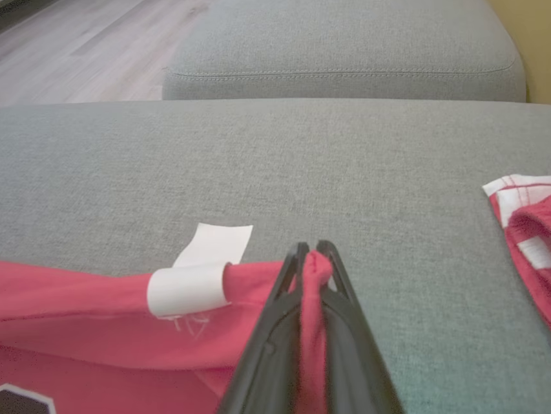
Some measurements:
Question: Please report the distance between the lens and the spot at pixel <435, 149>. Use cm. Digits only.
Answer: 23.9

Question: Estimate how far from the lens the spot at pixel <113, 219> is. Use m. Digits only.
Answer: 0.223

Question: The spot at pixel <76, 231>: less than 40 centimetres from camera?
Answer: yes

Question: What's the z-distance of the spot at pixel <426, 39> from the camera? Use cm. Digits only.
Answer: 42.7

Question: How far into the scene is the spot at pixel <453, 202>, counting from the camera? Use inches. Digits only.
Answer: 7.7

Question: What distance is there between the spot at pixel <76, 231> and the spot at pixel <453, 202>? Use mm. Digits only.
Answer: 248

